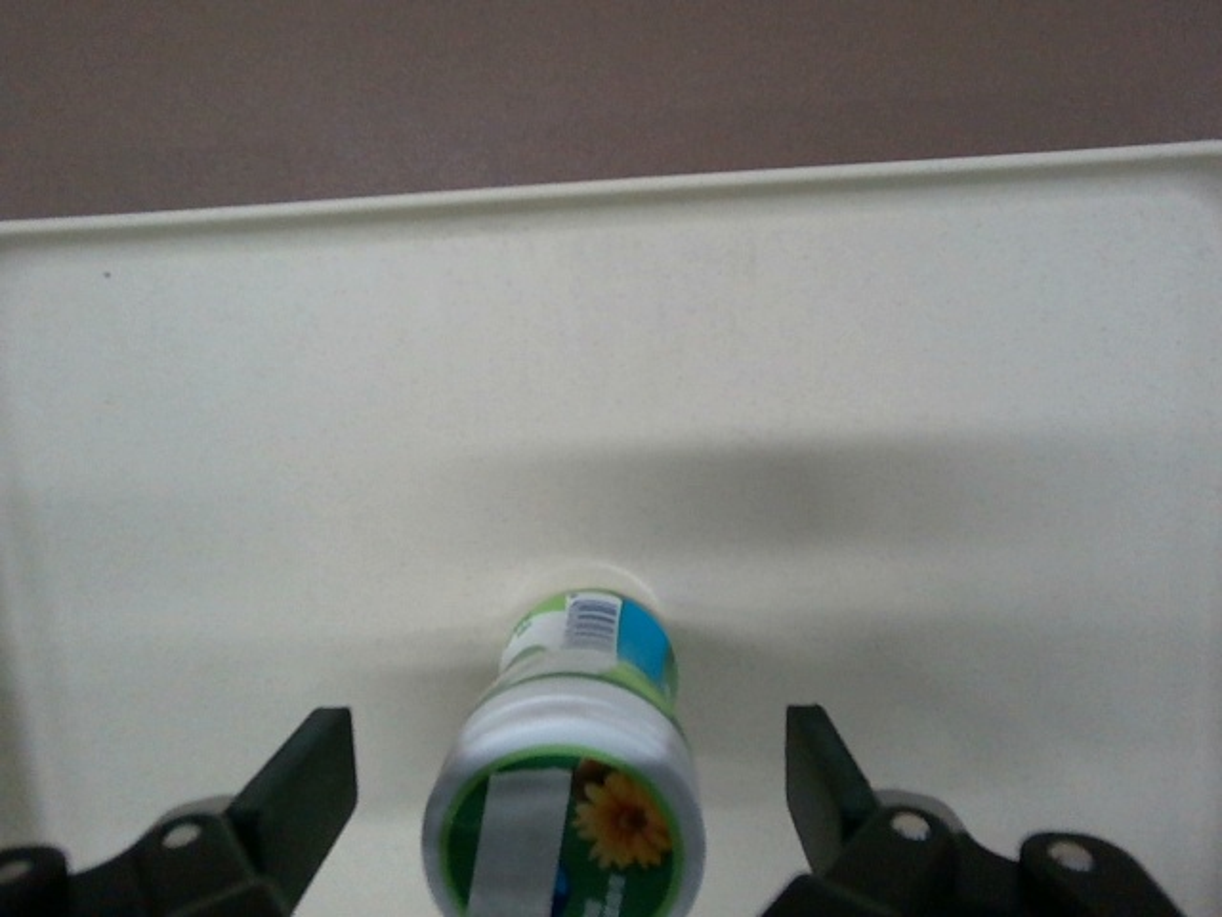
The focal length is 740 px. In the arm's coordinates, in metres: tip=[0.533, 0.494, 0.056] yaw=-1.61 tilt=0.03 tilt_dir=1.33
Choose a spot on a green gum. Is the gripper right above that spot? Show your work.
Green gum: pixel (571, 765)
Going straight down, the gripper lands at: (573, 712)
Offset right in the picture ≈ 0.002 m
Offset up in the picture ≈ -0.001 m
Picture right, in the arm's axes = (cos(yaw), sin(yaw)) = (cos(-1.61), sin(-1.61)) = (-0.039, -0.999)
Picture up, in the arm's axes = (-sin(yaw), cos(yaw)) = (0.999, -0.039)
Move = offset right · picture right + offset up · picture up = 0.002 · (-0.039, -0.999) + (-0.001) · (0.999, -0.039) = (-0.001, -0.002) m
New position = tip + move = (0.533, 0.494) + (-0.001, -0.002) = (0.532, 0.492) m
Length of the move = √((-0.001)² + (-0.002)²) = 0.002 m
Lined up (within 0.02 m)? 0.002 < 0.02, so yes
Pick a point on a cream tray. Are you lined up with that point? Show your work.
Cream tray: pixel (858, 383)
Going straight down, the gripper lands at: (573, 712)
Offset right in the picture ≈ 0.076 m
Offset up in the picture ≈ 0.066 m
Picture right, in the arm's axes = (cos(yaw), sin(yaw)) = (cos(-1.61), sin(-1.61)) = (-0.039, -0.999)
Picture up, in the arm's axes = (-sin(yaw), cos(yaw)) = (0.999, -0.039)
Move = offset right · picture right + offset up · picture up = 0.076 · (-0.039, -0.999) + 0.066 · (0.999, -0.039) = (0.063, -0.078) m
New position = tip + move = (0.533, 0.494) + (0.063, -0.078) = (0.596, 0.416) m
Length of the move = √(0.063² + (-0.078)²) = 0.100 m
Lined up (within 0.02 m)? 0.100 ≥ 0.02, so no
